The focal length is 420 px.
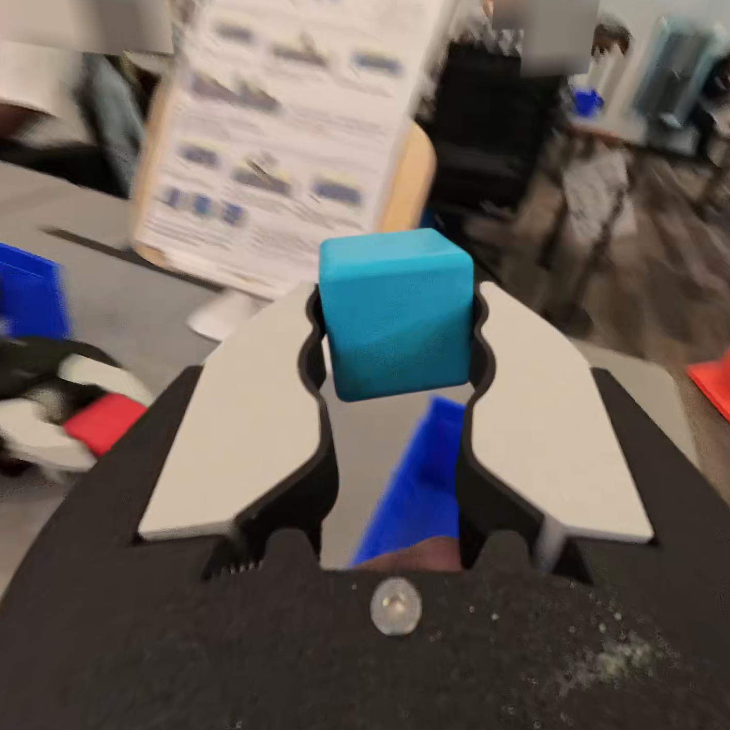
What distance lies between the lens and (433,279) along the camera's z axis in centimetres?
11.0

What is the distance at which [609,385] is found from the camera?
0.084 m

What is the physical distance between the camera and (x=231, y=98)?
46.0 cm

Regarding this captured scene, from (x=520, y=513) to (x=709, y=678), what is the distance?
2.6cm

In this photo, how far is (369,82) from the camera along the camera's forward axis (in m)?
0.420

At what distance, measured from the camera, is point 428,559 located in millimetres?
332

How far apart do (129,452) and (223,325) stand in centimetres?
56.9

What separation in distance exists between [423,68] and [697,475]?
475 millimetres

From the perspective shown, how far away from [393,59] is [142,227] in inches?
13.95

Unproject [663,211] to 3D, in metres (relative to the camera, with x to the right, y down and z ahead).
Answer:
(2.604, -1.339, 3.277)

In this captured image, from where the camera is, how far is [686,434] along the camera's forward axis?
53.8 cm

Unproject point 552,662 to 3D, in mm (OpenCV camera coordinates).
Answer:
(20, 32, 47)

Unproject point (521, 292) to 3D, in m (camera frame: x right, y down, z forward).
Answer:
(0.831, -0.391, 2.097)

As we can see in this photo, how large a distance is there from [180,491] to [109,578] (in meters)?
0.013

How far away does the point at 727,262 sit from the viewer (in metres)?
2.631

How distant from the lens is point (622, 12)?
13.708 feet

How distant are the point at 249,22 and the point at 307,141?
0.161 meters

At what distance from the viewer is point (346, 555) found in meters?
0.403
